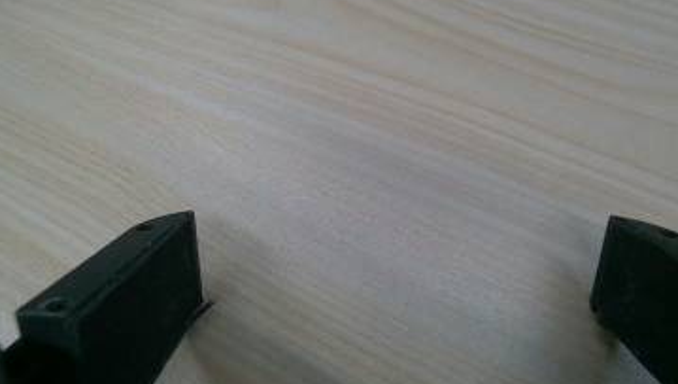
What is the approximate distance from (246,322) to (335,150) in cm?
5.1

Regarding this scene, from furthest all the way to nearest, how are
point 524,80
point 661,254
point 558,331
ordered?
point 524,80 → point 558,331 → point 661,254

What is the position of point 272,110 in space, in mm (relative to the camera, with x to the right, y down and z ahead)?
(-20, -24, 124)

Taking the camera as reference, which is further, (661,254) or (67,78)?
(67,78)

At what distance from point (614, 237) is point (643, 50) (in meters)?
0.089

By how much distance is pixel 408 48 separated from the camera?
0.134m

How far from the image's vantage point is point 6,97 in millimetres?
130

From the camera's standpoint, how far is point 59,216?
0.364ft

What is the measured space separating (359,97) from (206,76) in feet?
0.161

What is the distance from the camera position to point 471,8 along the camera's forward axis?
0.464ft

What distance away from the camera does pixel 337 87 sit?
0.418 feet

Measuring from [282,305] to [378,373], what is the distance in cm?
2.7

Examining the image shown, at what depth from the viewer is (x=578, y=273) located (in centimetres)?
9.9

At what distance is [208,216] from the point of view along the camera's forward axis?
0.110m

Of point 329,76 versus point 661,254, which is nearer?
point 661,254

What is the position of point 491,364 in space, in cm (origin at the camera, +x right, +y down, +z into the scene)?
(3.5, 3.9, 9.1)

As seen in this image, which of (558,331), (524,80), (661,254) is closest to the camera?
(661,254)

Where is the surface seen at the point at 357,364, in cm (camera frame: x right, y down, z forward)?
(0.4, 3.9, 9.2)

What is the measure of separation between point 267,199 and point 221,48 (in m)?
0.059

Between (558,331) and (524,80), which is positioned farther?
(524,80)

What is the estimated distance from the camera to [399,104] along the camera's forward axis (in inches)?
4.87

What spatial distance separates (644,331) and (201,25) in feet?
0.487

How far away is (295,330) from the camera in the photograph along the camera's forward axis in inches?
3.77
